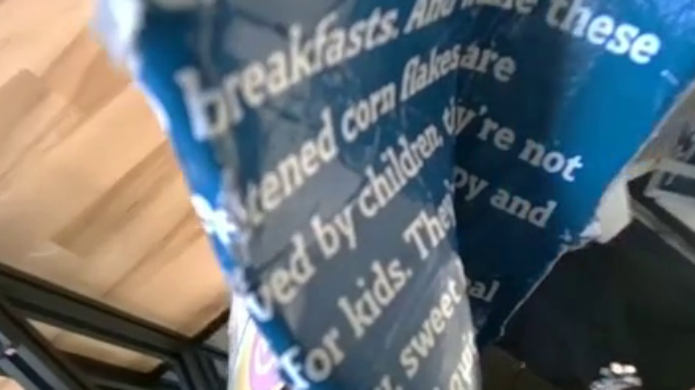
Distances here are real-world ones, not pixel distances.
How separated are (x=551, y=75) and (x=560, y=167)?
0.058 ft

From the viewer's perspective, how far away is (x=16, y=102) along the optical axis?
0.276 m

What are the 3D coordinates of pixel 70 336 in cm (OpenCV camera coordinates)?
(-21.8, 11.2, 39.7)

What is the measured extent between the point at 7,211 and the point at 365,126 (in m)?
0.322

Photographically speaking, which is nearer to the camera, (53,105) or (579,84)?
(579,84)

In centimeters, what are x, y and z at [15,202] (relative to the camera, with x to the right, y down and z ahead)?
(-19.9, 0.4, 30.8)

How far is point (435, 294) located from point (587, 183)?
0.161 ft

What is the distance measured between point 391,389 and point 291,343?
14 mm

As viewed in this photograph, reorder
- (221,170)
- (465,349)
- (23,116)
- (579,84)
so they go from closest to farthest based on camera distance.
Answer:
(221,170) → (465,349) → (579,84) → (23,116)

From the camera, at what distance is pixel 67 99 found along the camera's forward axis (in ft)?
0.948

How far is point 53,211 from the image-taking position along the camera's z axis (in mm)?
327

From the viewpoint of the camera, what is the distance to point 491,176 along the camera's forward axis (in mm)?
105

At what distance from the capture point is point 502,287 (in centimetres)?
10.4

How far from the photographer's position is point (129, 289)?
40.1 cm

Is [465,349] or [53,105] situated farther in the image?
[53,105]

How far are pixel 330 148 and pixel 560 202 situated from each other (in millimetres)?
60

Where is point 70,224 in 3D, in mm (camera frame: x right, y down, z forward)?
(-183, 20, 339)

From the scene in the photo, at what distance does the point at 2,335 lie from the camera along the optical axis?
287mm

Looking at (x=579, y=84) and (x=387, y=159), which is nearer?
(x=387, y=159)

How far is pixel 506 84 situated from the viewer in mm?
98

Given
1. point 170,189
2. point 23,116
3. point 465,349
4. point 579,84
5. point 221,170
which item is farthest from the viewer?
point 170,189

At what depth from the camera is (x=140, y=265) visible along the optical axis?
0.393 meters
